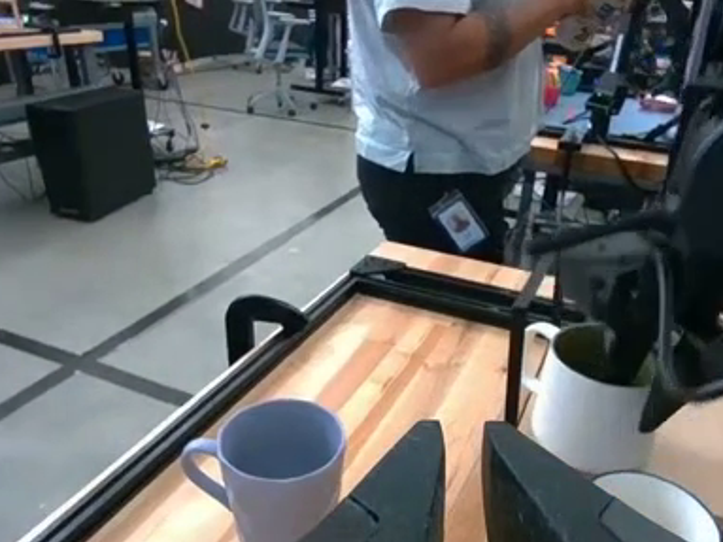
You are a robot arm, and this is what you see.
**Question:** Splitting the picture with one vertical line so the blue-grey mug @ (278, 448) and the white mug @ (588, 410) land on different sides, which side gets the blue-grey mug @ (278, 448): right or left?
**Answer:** Left.

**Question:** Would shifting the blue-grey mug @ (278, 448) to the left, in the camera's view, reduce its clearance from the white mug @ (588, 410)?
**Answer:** No.

